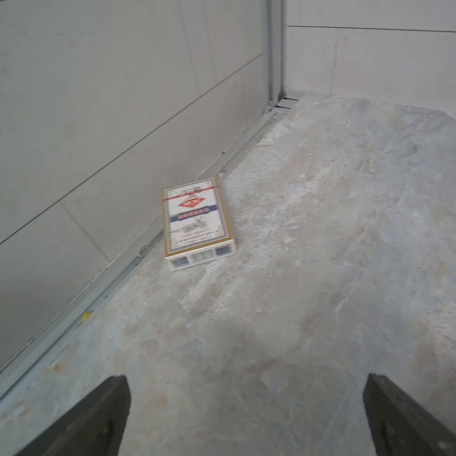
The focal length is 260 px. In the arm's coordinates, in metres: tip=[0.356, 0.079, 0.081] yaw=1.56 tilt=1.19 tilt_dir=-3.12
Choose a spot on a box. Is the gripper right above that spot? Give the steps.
Box: at (199, 238)
Where the gripper would land: (262, 415)
Error right in the picture ~ -0.047 m
Error up in the picture ~ 0.114 m
Picture right, in the arm's axes = (cos(yaw), sin(yaw)) = (cos(1.56), sin(1.56)) = (0.011, 1.000)
Picture up, in the arm's axes = (-sin(yaw), cos(yaw)) = (-1.000, 0.011)
Move = error right * picture right + error up * picture up = -0.047 * (0.011, 1.000) + 0.114 * (-1.000, 0.011) = (-0.115, -0.046) m
Goal = tip + move = (0.356, 0.079) + (-0.115, -0.046) = (0.241, 0.033) m
Distance to move = sqrt((-0.115)**2 + (-0.046)**2) = 0.124 m
Lined up (within 0.02 m)? 0.124 >= 0.02, so no
